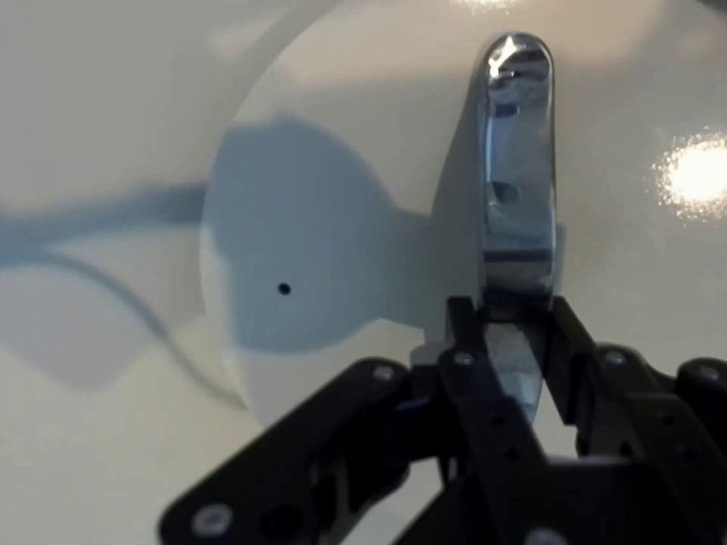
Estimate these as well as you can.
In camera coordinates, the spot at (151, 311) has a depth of 9 inches.
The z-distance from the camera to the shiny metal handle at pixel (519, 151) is 6 inches.
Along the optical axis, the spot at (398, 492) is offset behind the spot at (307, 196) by 2 inches.
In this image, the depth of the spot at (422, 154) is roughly 8 inches.
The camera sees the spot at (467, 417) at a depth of 4 inches.
